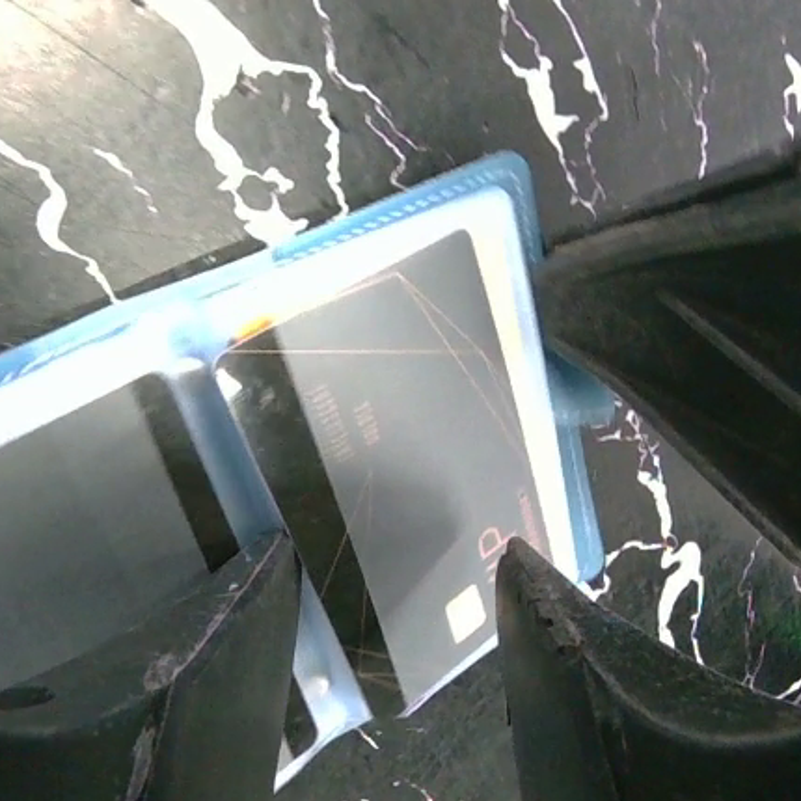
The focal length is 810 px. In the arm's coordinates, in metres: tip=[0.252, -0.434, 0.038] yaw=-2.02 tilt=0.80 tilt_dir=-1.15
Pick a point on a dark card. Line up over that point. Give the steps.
Dark card: pixel (373, 399)
Going straight down, the gripper lands at: (376, 539)
Offset right in the picture ~ -0.001 m
Offset up in the picture ~ 0.027 m
Picture right, in the arm's axes = (cos(yaw), sin(yaw)) = (cos(-2.02), sin(-2.02)) = (-0.434, -0.901)
Picture up, in the arm's axes = (-sin(yaw), cos(yaw)) = (0.901, -0.434)
Move = offset right * picture right + offset up * picture up = -0.001 * (-0.434, -0.901) + 0.027 * (0.901, -0.434) = (0.025, -0.011) m
Target = tip + move = (0.252, -0.434) + (0.025, -0.011) = (0.277, -0.445) m
Distance to move = sqrt(0.025**2 + (-0.011)**2) = 0.027 m
Lined up before the move (within 0.02 m)? 0.027 >= 0.02, so no
